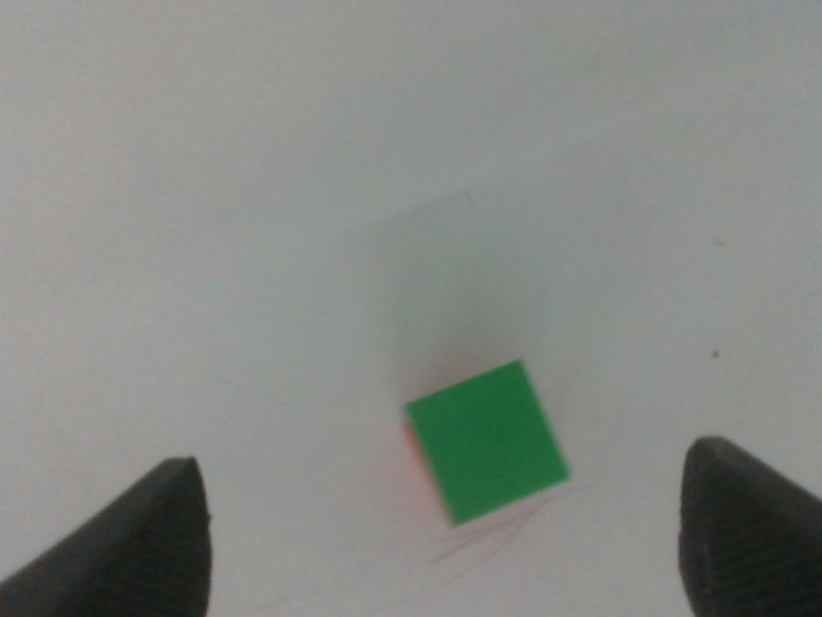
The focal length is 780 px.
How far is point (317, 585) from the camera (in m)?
0.379
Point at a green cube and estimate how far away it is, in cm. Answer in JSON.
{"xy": [488, 438], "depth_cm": 28.5}
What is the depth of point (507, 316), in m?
0.409
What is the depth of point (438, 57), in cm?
43.8
